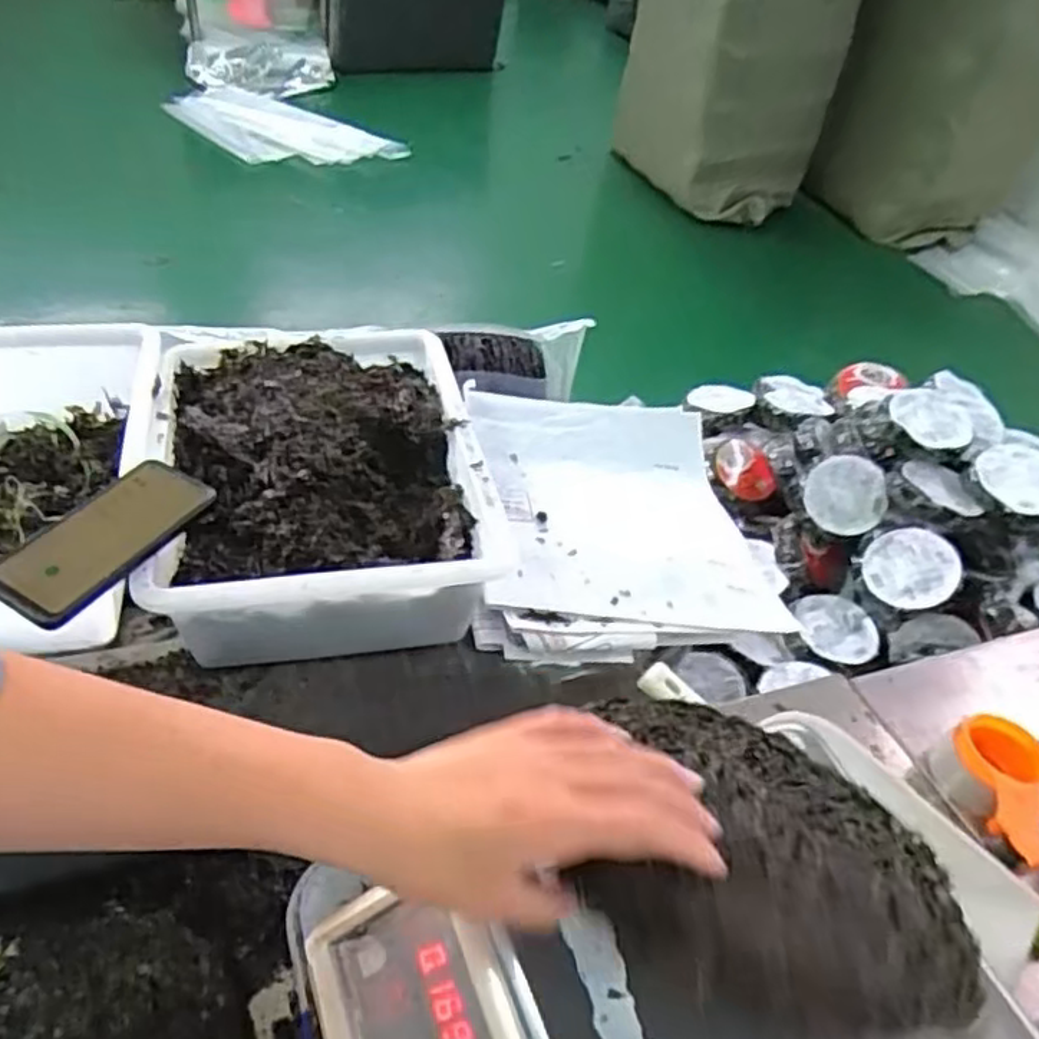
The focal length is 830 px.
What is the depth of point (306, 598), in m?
0.698
